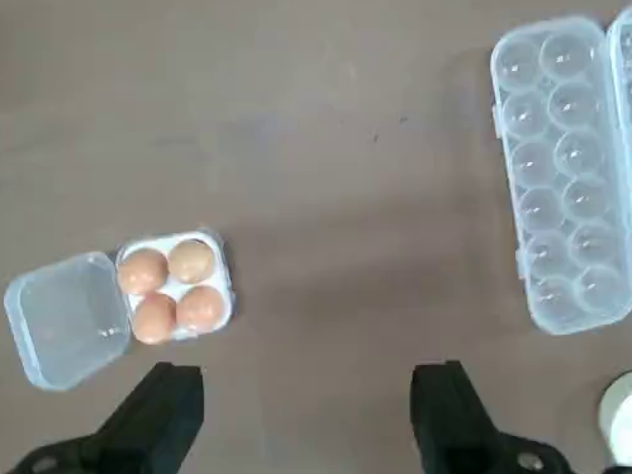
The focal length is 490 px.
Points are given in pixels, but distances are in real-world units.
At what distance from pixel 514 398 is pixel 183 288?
1.230 feet

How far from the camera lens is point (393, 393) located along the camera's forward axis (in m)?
0.54

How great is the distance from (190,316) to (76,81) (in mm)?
250

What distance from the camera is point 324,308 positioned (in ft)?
1.70

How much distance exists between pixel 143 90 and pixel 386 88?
0.23m

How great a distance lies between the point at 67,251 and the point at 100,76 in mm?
178

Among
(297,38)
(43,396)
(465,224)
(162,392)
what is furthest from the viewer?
(43,396)

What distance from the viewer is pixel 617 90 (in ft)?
1.47

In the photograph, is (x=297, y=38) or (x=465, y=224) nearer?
(x=297, y=38)

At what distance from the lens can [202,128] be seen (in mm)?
482

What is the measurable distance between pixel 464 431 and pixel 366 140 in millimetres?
406

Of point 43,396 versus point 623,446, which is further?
point 43,396

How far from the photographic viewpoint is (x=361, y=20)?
459 mm

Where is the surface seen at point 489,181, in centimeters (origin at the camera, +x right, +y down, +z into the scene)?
(17.7, -5.6, 48.8)

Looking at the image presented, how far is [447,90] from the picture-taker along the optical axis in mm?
471

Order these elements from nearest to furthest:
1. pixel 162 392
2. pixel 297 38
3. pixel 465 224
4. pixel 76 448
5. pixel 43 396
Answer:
pixel 76 448 → pixel 162 392 → pixel 297 38 → pixel 465 224 → pixel 43 396

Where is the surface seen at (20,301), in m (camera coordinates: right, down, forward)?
(-0.228, 0.049, 0.390)

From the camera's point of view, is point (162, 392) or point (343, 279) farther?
point (343, 279)

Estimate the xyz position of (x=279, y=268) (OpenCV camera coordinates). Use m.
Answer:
(-0.037, 0.032, 0.509)

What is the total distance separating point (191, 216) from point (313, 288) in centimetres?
14.4

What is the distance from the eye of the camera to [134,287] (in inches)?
18.36

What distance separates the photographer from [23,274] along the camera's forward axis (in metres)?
0.51

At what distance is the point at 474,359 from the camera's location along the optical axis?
0.53 meters
